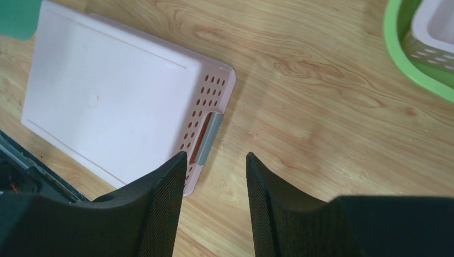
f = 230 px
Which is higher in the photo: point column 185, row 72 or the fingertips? point column 185, row 72
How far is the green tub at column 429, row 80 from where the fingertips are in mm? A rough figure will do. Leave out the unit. 178
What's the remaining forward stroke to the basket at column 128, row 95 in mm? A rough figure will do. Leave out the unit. 126
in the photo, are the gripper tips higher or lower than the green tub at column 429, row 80 lower
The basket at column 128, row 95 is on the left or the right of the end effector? left
